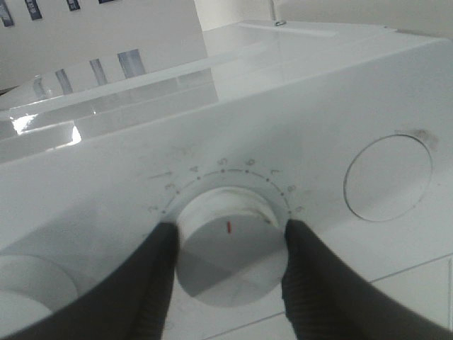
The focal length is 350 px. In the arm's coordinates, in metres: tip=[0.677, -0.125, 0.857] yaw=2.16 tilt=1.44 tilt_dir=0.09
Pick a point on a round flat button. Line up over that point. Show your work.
Round flat button: at (388, 178)
Going straight down, the gripper lands at: (227, 248)
Error right in the picture: about -0.007 m, ignoring height (the point only appears right of the landing spot because of the viewpoint)
Error up in the picture: about -0.006 m, ignoring height (the point only appears above the landing spot because of the viewpoint)
Picture right, in the arm's axes = (cos(yaw), sin(yaw)) = (cos(2.16), sin(2.16)) = (-0.556, 0.831)
Picture up, in the arm's axes = (-sin(yaw), cos(yaw)) = (-0.831, -0.556)
Move = error right * picture right + error up * picture up = -0.007 * (-0.556, 0.831) + (-0.006) * (-0.831, -0.556) = (0.009, -0.002) m
New position = tip + move = (0.677, -0.125) + (0.009, -0.002) = (0.686, -0.127) m
Length of the move = sqrt(0.009^2 + (-0.002)^2) = 0.009 m
Already lined up (within 0.02 m)? 0.009 < 0.02, so yes
